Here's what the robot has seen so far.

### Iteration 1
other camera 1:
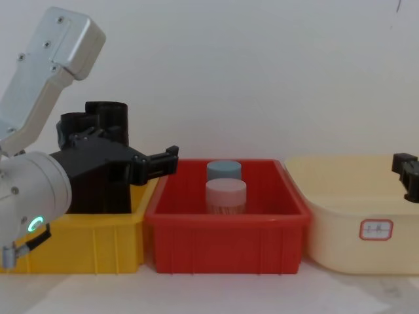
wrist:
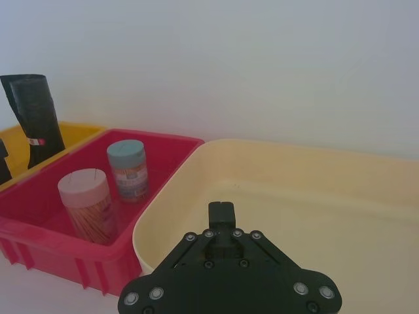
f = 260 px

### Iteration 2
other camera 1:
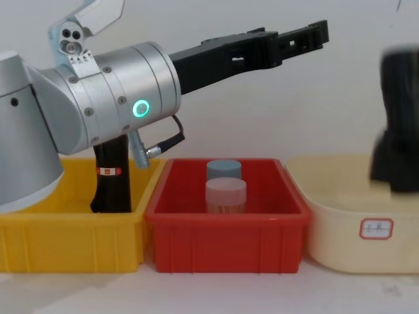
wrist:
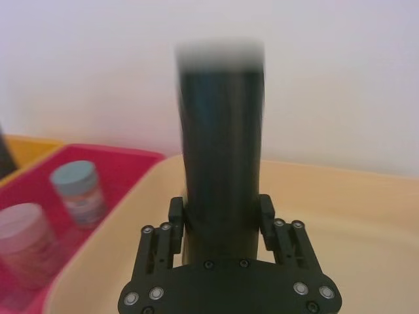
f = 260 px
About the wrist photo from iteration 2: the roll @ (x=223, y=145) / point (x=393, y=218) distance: 291 millimetres
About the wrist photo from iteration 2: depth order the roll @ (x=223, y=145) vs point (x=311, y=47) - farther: Point (x=311, y=47)
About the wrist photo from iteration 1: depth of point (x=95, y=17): 414 millimetres
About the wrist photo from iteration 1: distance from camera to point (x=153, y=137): 423 millimetres
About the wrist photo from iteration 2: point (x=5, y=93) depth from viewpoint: 464 millimetres
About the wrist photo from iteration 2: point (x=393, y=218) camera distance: 307 millimetres
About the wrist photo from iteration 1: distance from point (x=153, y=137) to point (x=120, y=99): 115 millimetres
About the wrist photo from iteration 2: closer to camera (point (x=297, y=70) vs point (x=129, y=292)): Point (x=129, y=292)
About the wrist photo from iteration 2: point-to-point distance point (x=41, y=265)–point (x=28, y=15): 347 millimetres
